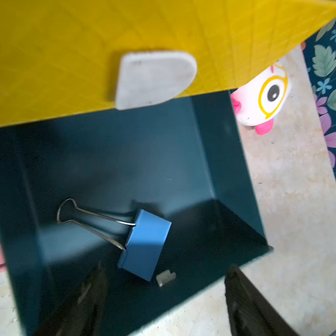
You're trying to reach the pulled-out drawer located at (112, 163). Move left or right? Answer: My answer: left.
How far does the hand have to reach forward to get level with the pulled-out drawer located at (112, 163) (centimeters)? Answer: Approx. 9.9 centimeters.
